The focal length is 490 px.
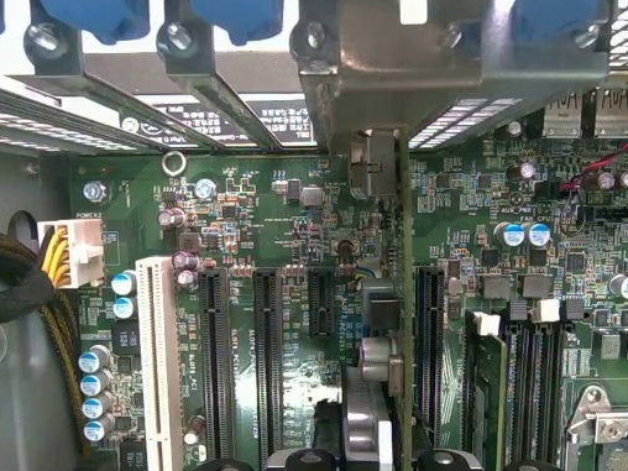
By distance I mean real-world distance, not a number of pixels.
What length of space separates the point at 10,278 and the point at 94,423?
6.9cm

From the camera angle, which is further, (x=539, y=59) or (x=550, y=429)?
(x=550, y=429)

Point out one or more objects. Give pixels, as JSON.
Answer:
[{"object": "gpu", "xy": [378, 371]}]

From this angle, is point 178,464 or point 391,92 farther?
point 178,464

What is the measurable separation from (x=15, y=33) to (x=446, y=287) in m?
0.15

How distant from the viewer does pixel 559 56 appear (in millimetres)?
73

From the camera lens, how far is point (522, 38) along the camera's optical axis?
2.78 inches

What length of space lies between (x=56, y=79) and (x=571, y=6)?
77mm

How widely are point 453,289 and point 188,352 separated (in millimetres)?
105

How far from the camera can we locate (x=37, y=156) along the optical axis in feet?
0.57

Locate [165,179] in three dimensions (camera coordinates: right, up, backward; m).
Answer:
(-0.055, 0.021, -0.186)

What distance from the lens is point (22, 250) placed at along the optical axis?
6.25 inches

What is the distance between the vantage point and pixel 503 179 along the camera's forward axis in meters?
0.18

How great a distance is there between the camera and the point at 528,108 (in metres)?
0.10

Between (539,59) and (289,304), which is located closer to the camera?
(539,59)

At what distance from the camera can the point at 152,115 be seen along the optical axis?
0.12 metres

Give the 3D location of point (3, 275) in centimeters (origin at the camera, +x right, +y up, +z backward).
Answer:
(-9.1, -1.2, -14.4)

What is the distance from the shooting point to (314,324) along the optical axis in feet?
0.60
